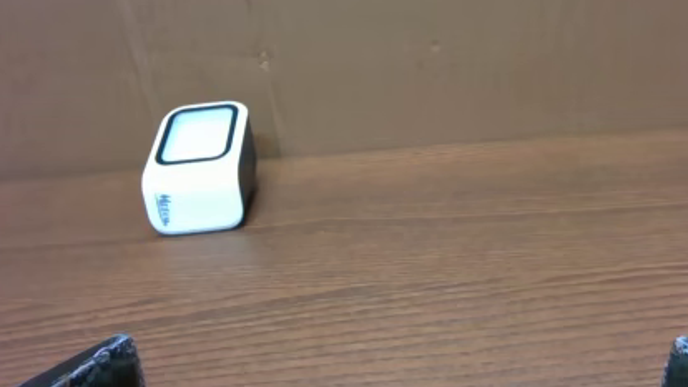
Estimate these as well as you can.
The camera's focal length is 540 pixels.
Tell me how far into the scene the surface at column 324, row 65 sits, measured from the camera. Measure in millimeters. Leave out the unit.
601
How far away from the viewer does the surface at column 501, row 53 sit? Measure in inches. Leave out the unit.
22.3
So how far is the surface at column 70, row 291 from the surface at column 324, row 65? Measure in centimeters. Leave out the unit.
32.8
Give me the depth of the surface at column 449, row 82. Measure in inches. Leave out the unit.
23.2
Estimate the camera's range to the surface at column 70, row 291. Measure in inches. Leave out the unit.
18.5
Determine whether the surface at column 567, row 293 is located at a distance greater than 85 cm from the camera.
nope
